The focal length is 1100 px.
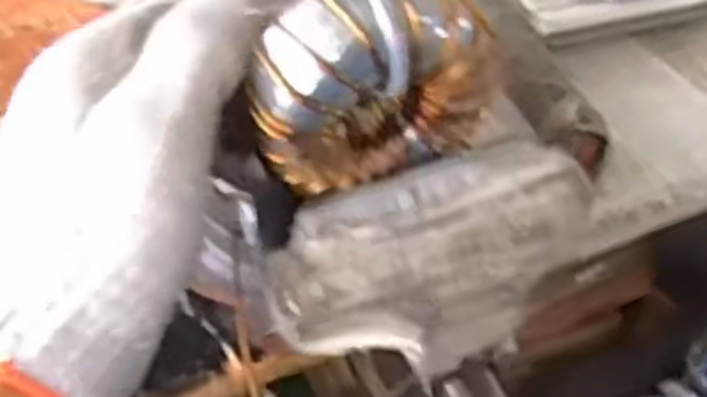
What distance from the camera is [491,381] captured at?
0.371 m

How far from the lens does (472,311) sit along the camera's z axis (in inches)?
13.57

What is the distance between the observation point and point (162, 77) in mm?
305

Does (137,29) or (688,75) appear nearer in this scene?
(137,29)

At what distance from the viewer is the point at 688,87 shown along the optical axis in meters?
0.554

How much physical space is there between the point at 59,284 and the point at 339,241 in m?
0.082

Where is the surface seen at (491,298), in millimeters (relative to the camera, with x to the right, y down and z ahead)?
(43, 31, 346)

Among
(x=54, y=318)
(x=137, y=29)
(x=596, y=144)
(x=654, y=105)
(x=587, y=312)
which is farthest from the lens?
(x=587, y=312)

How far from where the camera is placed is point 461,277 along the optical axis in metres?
0.339

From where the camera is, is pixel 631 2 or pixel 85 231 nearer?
pixel 85 231

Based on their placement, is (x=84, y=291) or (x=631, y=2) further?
(x=631, y=2)

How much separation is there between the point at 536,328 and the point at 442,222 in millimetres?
826

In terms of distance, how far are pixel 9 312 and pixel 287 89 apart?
3.75 inches

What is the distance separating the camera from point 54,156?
0.996 ft

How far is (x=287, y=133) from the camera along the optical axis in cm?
31.9

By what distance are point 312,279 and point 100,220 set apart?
6.6cm

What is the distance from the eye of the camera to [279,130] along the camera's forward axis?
0.318 metres

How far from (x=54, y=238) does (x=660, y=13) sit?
0.376 metres

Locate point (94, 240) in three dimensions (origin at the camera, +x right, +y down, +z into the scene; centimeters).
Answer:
(-6.9, 1.1, 29.5)

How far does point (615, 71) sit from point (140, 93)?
1.066 ft

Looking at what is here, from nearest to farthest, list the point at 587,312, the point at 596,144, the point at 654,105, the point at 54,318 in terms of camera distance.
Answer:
1. the point at 54,318
2. the point at 596,144
3. the point at 654,105
4. the point at 587,312

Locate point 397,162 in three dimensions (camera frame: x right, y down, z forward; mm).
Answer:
(14, -11, 346)

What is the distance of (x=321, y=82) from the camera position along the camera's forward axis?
307 mm
